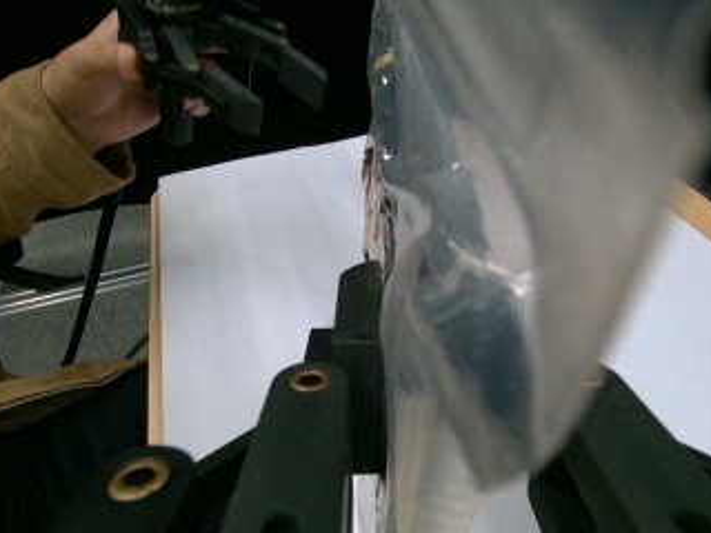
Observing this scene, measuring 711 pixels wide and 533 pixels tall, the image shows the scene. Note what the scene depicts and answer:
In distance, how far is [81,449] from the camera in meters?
0.45

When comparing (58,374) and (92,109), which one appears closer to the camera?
(92,109)

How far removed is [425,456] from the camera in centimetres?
7.5

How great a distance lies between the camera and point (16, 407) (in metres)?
0.43

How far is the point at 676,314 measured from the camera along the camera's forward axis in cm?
38.4

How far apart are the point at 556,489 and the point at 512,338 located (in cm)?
2.1

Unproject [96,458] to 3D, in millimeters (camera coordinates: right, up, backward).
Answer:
(-235, -175, -447)

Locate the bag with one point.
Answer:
[505, 223]

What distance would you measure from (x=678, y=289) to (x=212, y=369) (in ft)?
1.30

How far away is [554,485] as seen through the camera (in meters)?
0.07

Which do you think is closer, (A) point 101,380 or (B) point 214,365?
(B) point 214,365

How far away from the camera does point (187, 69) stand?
0.28 meters

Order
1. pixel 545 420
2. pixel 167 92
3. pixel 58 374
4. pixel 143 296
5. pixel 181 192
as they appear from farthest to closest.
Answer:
pixel 143 296, pixel 181 192, pixel 58 374, pixel 167 92, pixel 545 420

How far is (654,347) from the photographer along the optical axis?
364 millimetres

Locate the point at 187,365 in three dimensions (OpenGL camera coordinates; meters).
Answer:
(-0.134, -0.079, -0.392)

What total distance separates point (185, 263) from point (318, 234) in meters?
0.13

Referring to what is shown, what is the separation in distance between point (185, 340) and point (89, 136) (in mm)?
177

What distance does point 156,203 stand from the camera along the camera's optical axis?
0.56 meters
